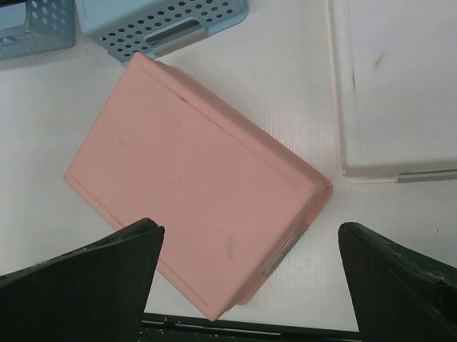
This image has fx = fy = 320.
tcp to the white container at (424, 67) along the approach axis, how far
In centimeters, please. Just the number.

18.3

How far must the arm move sideways so the gripper is aligned with the white container in centimeters? Just the number. Use signs: + is right.

+15.5

to reach the basket at (155, 28) do the jaws go right?

no

How much does the wrist need to advance for the fingertips to be even with the basket at (155, 28) in centimeters? Just the number.

33.3

